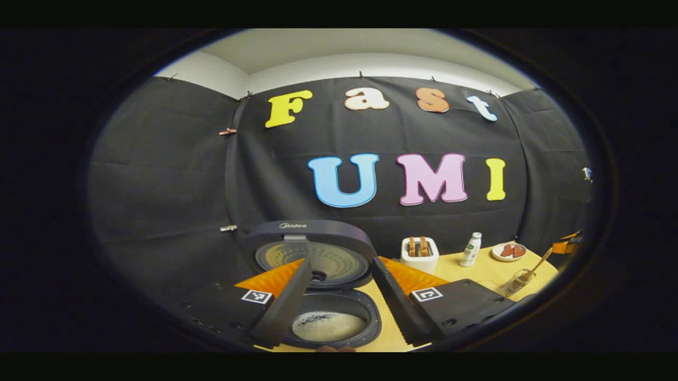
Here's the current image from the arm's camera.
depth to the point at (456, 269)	53.4 centimetres
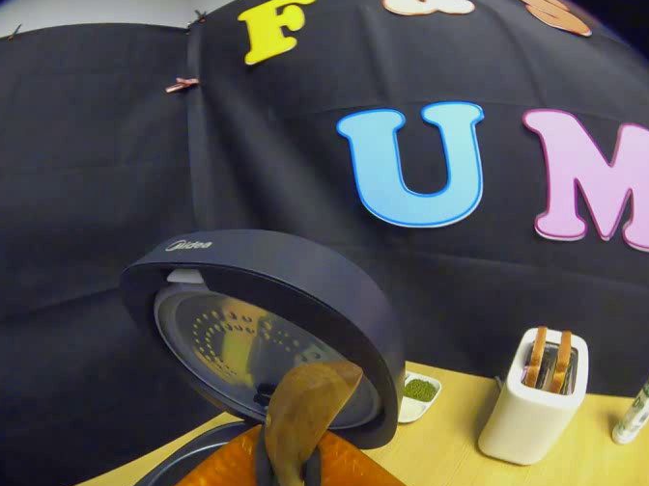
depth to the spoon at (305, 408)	9.8 centimetres
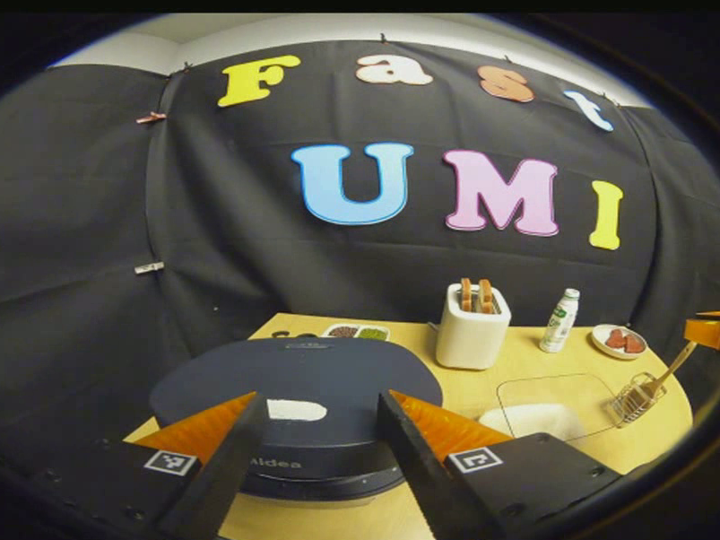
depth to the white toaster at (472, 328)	53.4 centimetres
